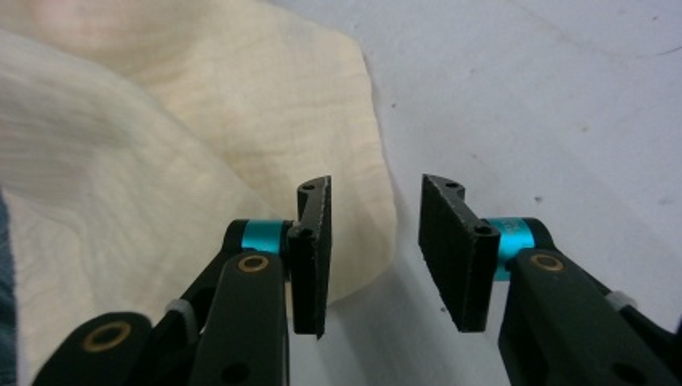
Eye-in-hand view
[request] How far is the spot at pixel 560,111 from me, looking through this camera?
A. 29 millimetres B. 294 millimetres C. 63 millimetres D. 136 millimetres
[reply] D
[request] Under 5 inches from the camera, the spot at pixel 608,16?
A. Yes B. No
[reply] B
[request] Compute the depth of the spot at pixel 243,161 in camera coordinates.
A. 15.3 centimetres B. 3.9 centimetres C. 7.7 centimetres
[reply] A
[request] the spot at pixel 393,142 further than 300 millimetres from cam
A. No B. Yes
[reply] A
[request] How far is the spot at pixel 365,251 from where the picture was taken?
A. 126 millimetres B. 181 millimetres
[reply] A
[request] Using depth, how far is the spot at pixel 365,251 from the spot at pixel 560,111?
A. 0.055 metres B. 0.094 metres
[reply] B
